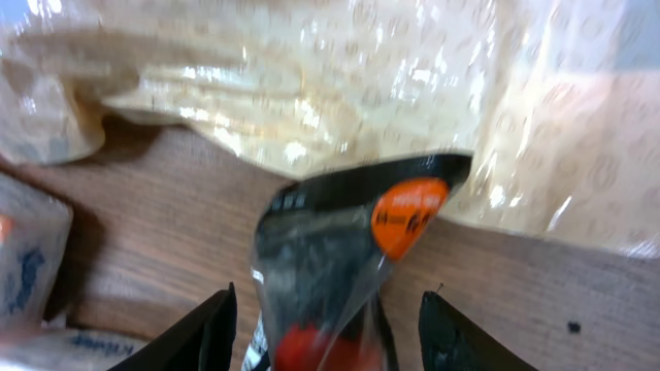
(1) Length of the straight line joining the spot at pixel <143, 175> and the spot at pixel <269, 98> (metres)?
Solution: 0.062
(2) Tell me the distance between the spot at pixel <129, 300> and the spot at pixel <45, 110>. Report lengths in metres.
Solution: 0.071
(3) Can you tell if the spot at pixel <252, 334> is closer to the camera than the spot at pixel <620, 192>? Yes or no?
Solution: no
(4) Camera-wise, the spot at pixel <143, 175> or the spot at pixel <45, 110>, which is closer?
Solution: spot at pixel <45, 110>
